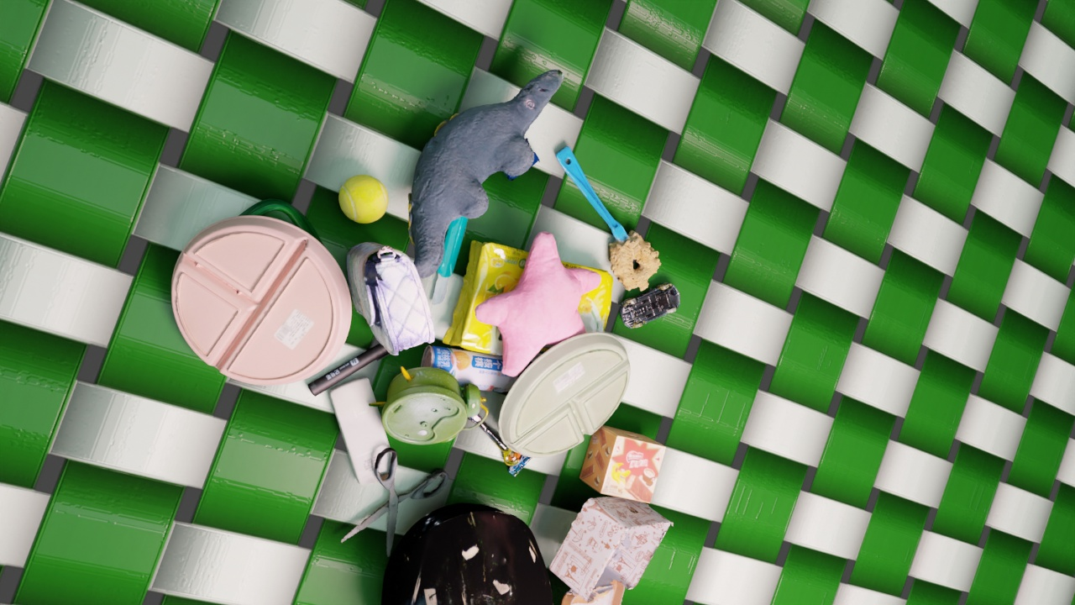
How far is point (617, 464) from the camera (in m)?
1.179
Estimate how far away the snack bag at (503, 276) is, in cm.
114.0
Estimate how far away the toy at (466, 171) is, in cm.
105.3
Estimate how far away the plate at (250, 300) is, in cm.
97.2
